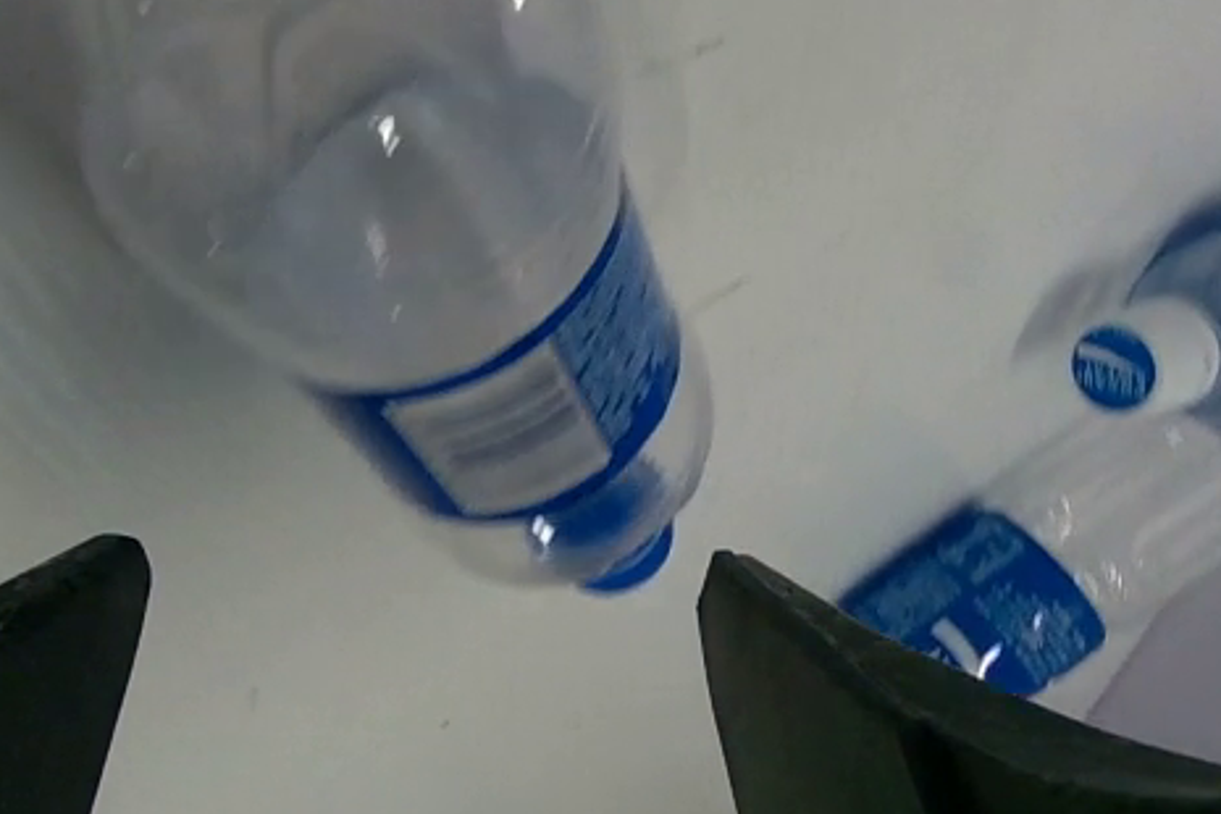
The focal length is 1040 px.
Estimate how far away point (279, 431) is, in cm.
20.5
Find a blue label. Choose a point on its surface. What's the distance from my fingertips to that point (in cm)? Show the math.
Where the fingertips would meet: pixel (417, 566), depth ≈ 14.9 cm
Blue label: pixel (521, 434), depth ≈ 14.3 cm
Forward = object depth − fingertip depth = 14.3 − 14.9 = -0.6 cm
Right of the fingertips ≈ 1.5 cm
Down from the fingertips ≈ -1.9 cm
Distance = √(forward² + right² + down²) = √((-0.6)² + 1.5² + (-1.9)²) = 2.5 cm
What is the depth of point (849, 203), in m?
0.23
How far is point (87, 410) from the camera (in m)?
0.18
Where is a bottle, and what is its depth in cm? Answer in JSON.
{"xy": [350, 132], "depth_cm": 16.2}
